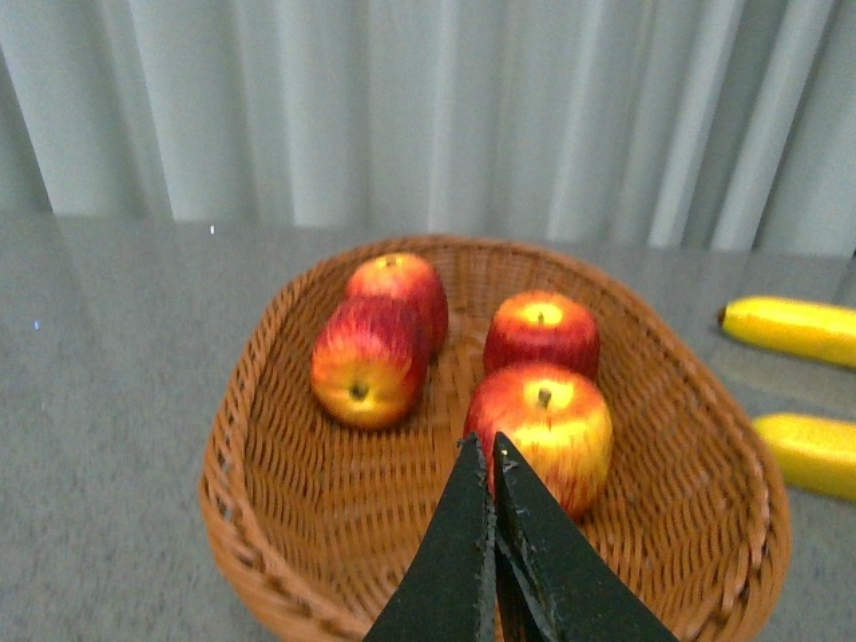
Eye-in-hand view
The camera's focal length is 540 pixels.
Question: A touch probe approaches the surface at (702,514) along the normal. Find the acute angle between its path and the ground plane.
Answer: 27 deg

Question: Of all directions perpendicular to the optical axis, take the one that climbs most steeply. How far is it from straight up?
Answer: 29 deg

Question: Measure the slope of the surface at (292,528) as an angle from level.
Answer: 62 deg

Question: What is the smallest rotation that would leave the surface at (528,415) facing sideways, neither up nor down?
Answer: 78 deg

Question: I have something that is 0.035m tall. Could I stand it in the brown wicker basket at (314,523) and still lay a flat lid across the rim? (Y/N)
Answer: Y

